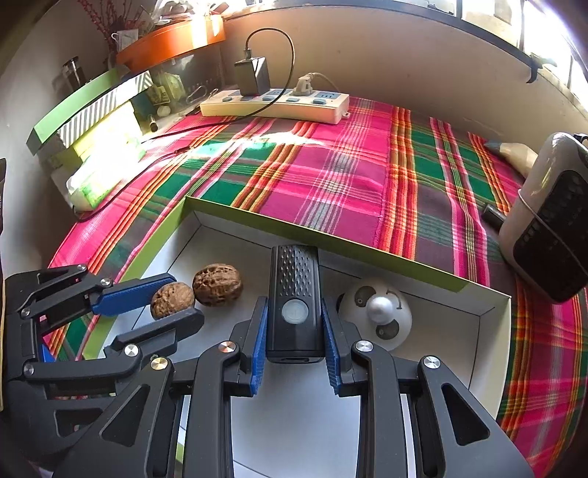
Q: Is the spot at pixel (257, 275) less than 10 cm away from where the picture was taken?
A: no
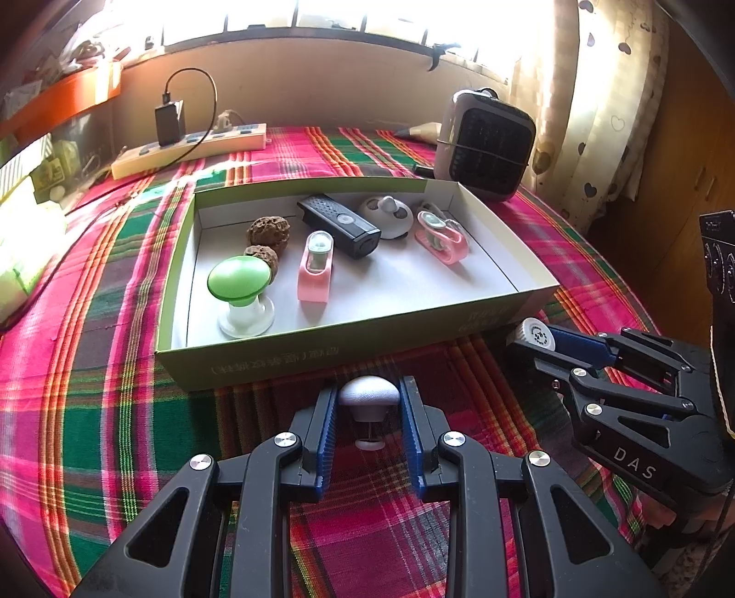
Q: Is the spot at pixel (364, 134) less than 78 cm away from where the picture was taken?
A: yes
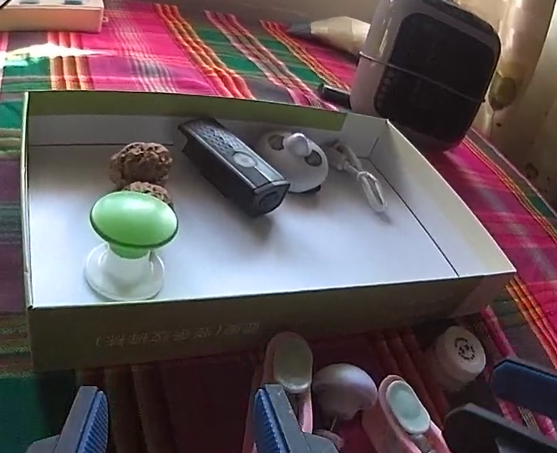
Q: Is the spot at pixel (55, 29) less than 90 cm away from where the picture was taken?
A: yes
